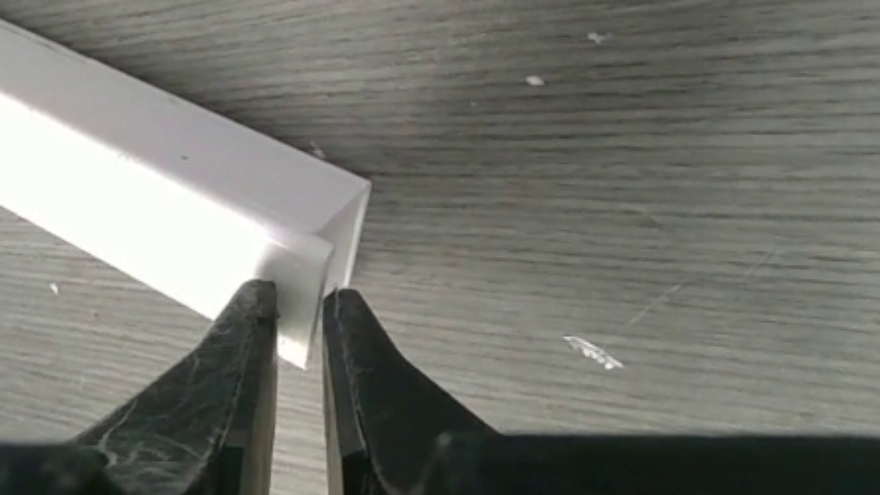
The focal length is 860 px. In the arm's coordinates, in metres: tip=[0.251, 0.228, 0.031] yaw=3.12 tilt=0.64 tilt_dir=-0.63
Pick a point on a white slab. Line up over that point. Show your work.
White slab: pixel (210, 208)
Where the gripper would land: (363, 246)
Offset right in the picture ≈ -0.015 m
Offset up in the picture ≈ 0.017 m
Picture right, in the arm's axes = (cos(yaw), sin(yaw)) = (cos(3.12), sin(3.12)) = (-1.000, 0.022)
Picture up, in the arm's axes = (-sin(yaw), cos(yaw)) = (-0.022, -1.000)
Move = offset right * picture right + offset up * picture up = -0.015 * (-1.000, 0.022) + 0.017 * (-0.022, -1.000) = (0.015, -0.017) m
Goal = tip + move = (0.251, 0.228) + (0.015, -0.017) = (0.266, 0.211) m
Length of the move = sqrt(0.015^2 + (-0.017)^2) = 0.023 m
Lined up before moving (within 0.02 m)? 0.023 >= 0.02, so no
